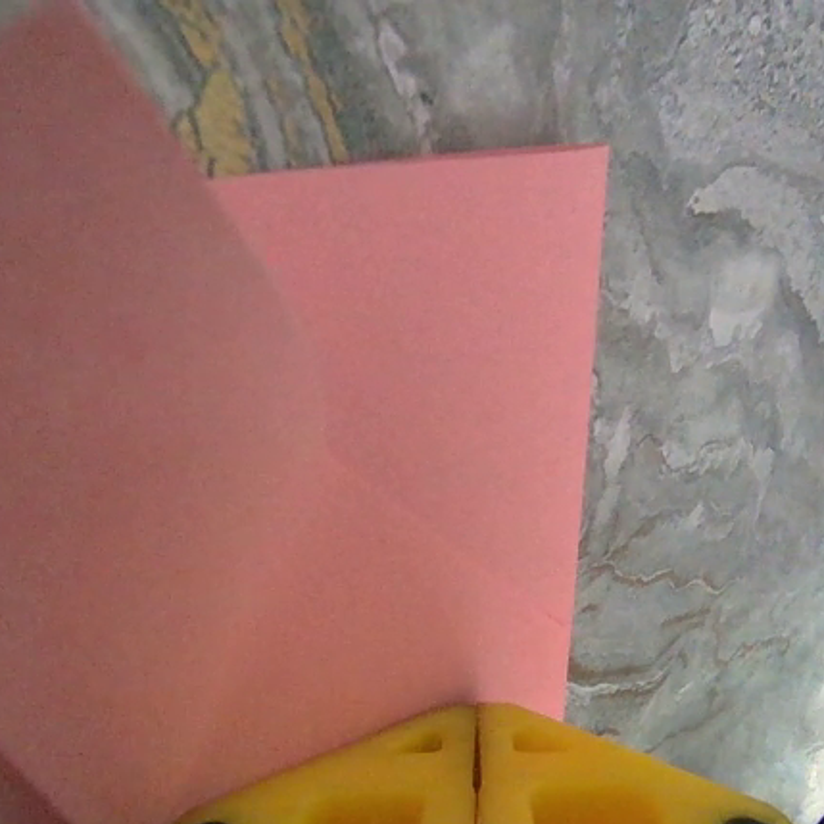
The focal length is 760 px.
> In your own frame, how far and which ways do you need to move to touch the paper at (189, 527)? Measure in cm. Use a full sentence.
Reaching the paper at (189, 527) means the fingers travel 2.2 centimeters left, 4.3 centimeters up and 2.0 centimeters back.
